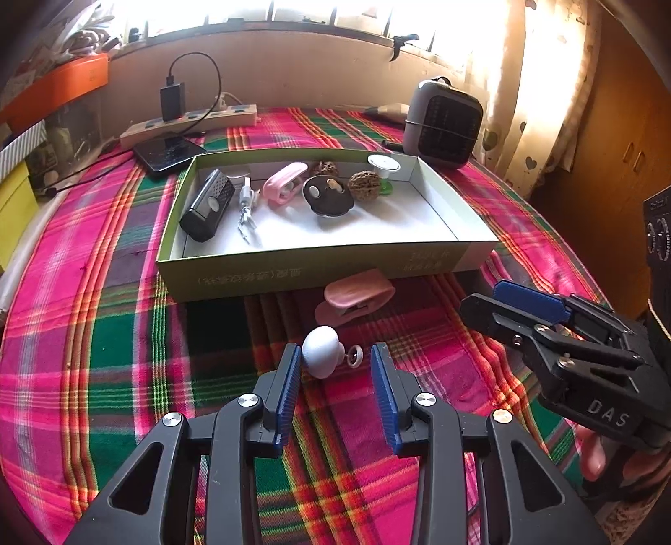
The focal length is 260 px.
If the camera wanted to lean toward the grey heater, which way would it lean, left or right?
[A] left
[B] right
B
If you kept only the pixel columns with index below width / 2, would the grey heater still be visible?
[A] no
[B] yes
A
